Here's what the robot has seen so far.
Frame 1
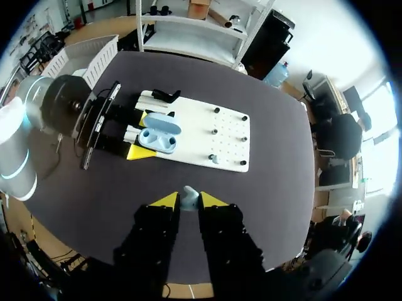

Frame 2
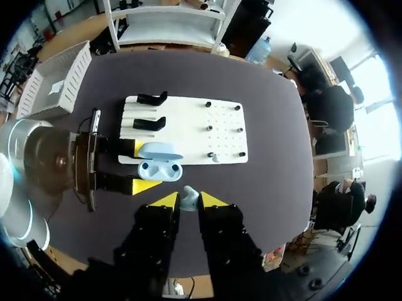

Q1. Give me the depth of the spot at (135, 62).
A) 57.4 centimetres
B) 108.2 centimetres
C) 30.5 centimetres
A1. C

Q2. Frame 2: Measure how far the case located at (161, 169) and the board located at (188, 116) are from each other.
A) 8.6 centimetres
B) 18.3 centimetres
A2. B

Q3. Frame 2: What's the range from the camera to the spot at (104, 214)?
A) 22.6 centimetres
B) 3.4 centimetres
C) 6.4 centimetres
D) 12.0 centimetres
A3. A

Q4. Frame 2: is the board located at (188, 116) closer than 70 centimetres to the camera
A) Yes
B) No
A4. A

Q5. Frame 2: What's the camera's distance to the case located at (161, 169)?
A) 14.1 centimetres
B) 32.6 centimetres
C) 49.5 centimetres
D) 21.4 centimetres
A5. A

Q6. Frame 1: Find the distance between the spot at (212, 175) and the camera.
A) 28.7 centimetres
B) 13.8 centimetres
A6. A

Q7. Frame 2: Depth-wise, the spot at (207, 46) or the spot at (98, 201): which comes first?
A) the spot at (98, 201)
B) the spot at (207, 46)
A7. A

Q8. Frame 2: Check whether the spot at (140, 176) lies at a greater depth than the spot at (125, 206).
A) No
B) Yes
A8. A

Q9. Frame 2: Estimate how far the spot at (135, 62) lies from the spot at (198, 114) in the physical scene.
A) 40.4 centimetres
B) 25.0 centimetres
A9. B

